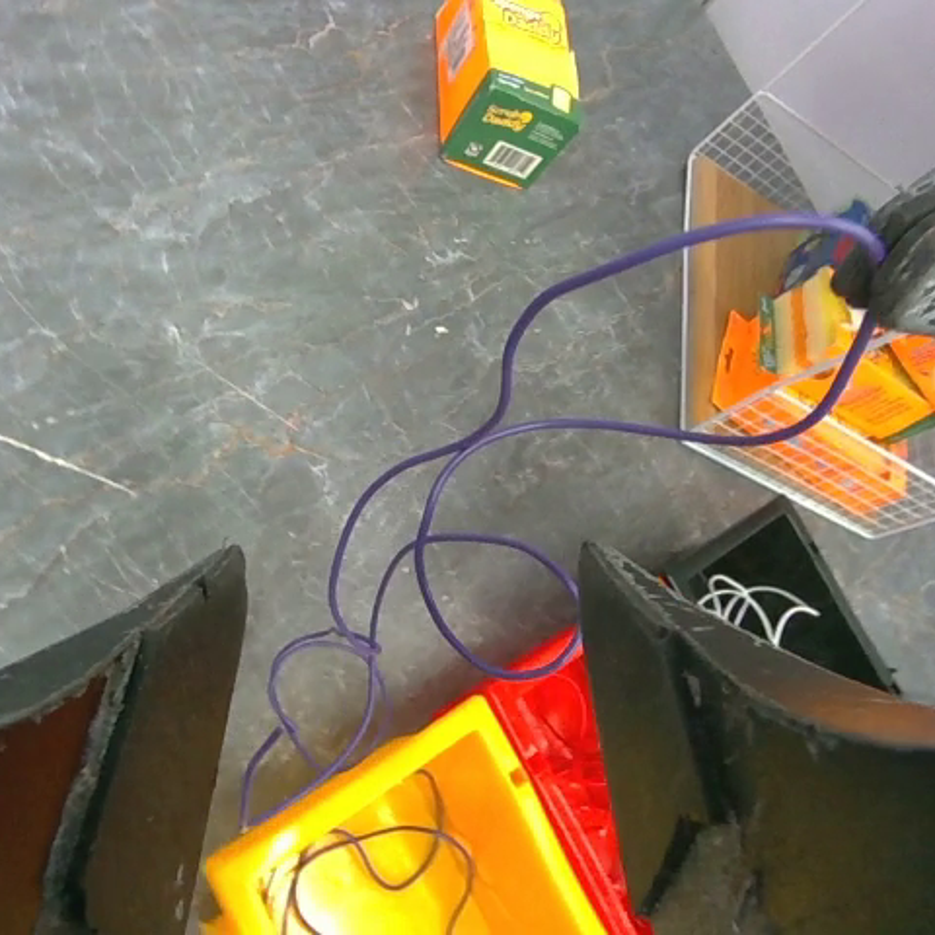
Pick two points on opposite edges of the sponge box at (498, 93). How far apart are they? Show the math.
Real size ≈ 9.6 cm
Endpoints: (439, 93), (577, 93)
Apparent size = 577 − 439 = 138 px
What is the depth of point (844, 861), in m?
0.06
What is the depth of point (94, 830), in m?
0.08
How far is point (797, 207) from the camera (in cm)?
70.1
